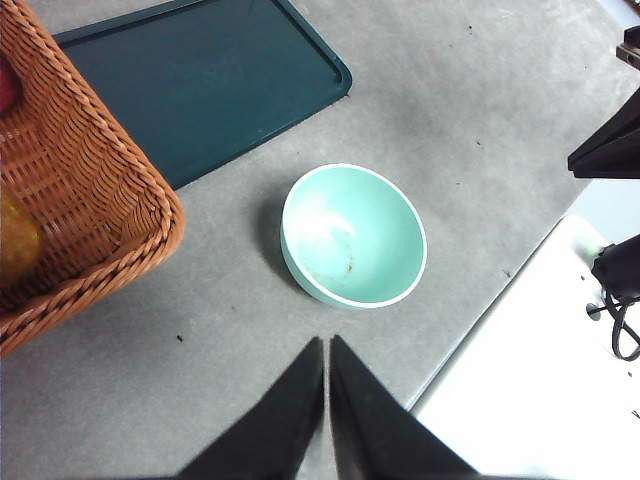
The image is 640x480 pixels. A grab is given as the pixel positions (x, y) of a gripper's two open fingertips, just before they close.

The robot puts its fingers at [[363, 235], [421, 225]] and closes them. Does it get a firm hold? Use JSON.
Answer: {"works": true}

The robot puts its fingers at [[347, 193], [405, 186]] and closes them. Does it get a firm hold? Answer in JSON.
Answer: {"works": false, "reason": "finger_hits_object"}

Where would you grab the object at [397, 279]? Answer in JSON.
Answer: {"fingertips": [[295, 176], [316, 209]]}

